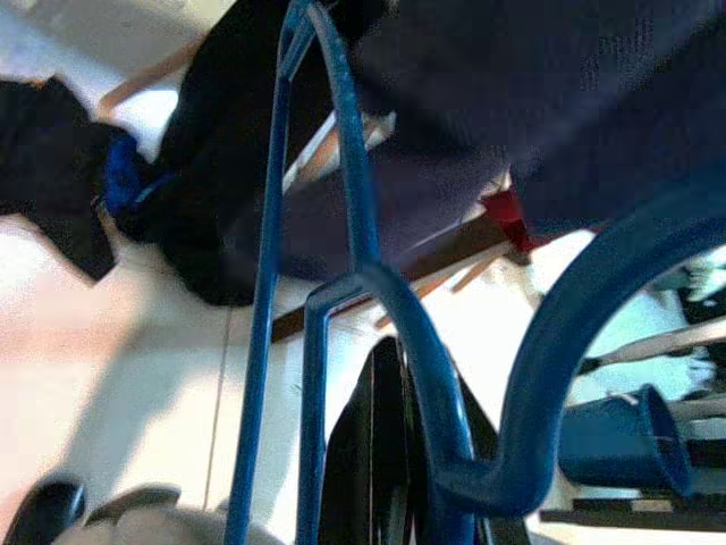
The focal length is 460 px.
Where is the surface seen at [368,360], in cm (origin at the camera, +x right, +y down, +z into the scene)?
(0.0, 1.6, 8.5)

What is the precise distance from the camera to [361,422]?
0.247 feet

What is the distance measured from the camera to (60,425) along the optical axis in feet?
1.920

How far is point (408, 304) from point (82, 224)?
756 mm

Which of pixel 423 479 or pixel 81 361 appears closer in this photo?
pixel 423 479

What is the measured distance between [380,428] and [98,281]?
2.423 ft

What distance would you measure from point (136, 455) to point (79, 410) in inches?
3.79

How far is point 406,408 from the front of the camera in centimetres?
7.6

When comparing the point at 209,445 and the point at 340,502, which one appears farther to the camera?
the point at 209,445

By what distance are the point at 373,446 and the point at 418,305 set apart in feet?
0.075

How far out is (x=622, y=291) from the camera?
52mm

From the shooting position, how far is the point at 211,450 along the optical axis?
0.679m

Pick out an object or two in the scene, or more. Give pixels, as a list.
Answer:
- blue hanger [361, 216]

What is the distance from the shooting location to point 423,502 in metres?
0.066

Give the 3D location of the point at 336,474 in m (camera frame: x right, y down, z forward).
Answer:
(-0.005, 0.033, 0.074)

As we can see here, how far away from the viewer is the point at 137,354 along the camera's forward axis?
679 mm

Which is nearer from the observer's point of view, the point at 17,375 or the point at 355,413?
the point at 355,413

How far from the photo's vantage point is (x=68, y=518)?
1.744ft
